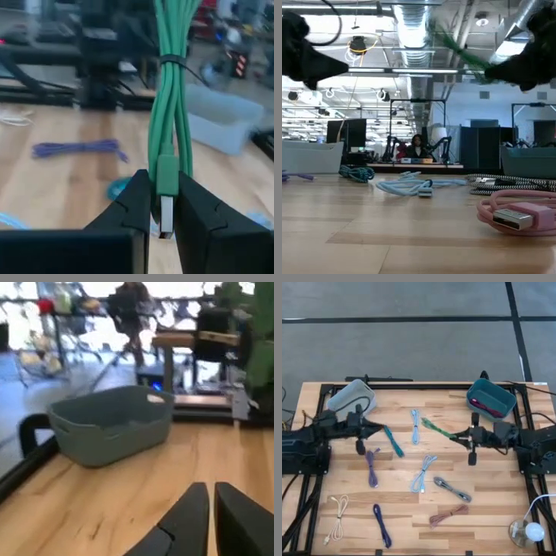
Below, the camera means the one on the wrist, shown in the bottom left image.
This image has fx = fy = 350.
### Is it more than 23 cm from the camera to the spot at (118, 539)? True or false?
True

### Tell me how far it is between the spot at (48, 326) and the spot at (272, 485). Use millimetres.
Looks like 3954 mm.

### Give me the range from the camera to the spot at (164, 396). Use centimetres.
I'd say 66.2 cm.

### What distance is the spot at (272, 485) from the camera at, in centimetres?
Depth: 47.1 cm.

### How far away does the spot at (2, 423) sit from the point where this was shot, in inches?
Maybe 124.6 in.

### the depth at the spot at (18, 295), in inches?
I'd estimate 177.2 in.

